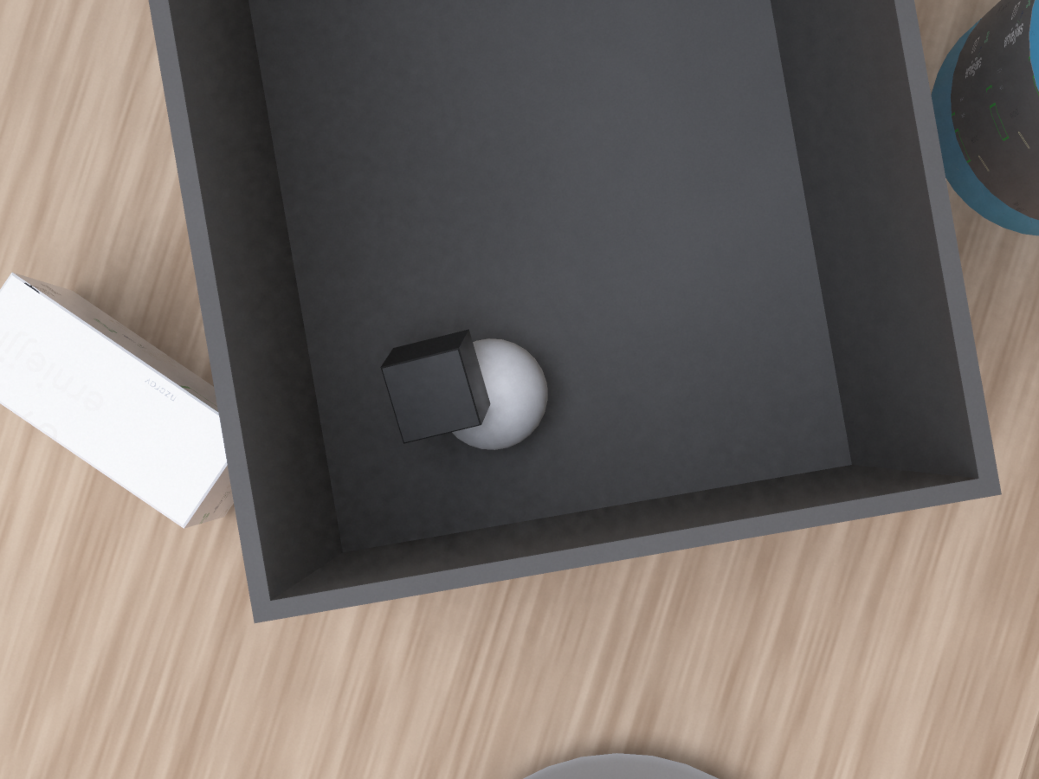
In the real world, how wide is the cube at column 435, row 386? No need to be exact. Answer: 3 centimetres or so.
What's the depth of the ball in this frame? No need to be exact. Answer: 73 centimetres.
